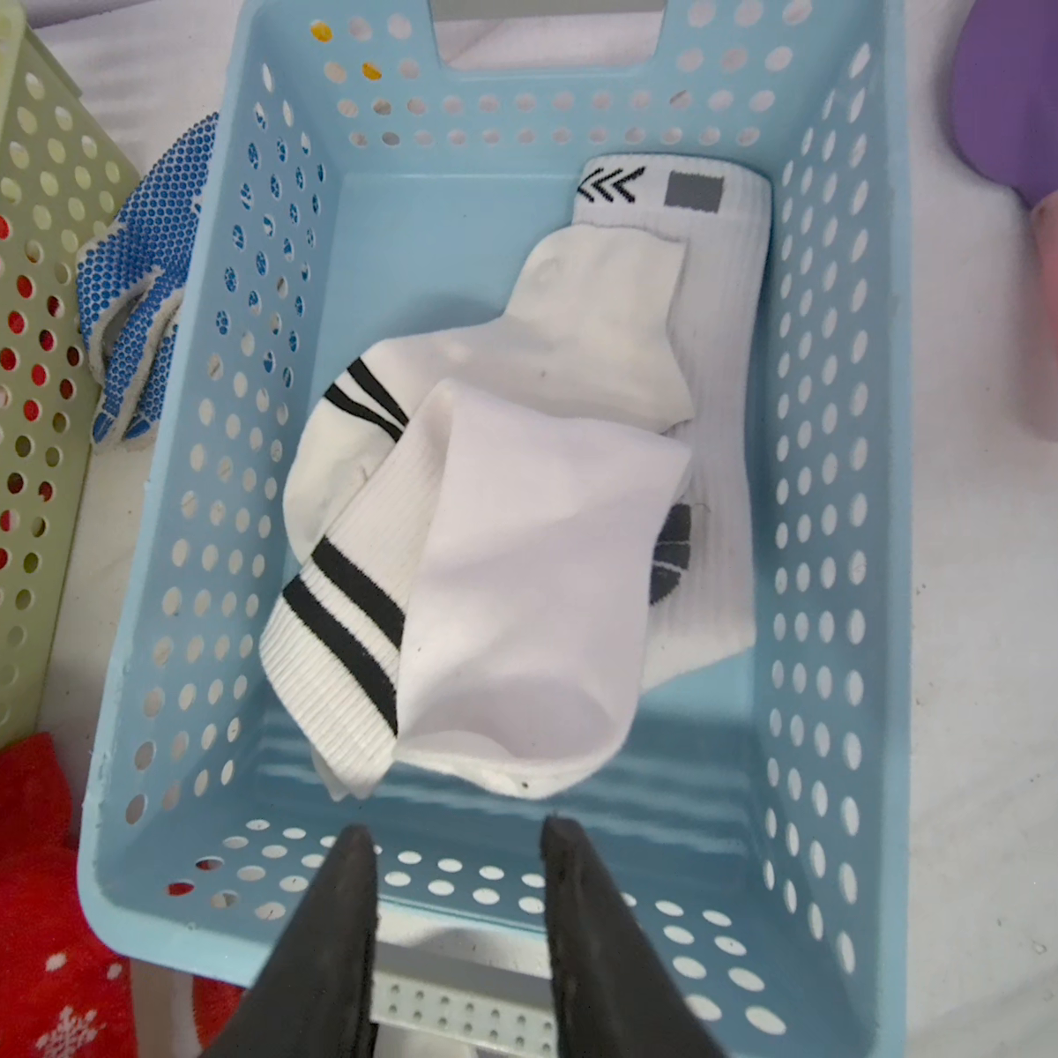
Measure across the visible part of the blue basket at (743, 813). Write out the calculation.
Actual size ≈ 21.1 cm
Edges: (142, 526), (909, 528)
Size in the image = √((909 − 142)² + (528 − 526)²) = 767 px
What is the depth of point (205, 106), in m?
0.31
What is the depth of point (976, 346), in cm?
23.1
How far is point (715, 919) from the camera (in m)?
0.19
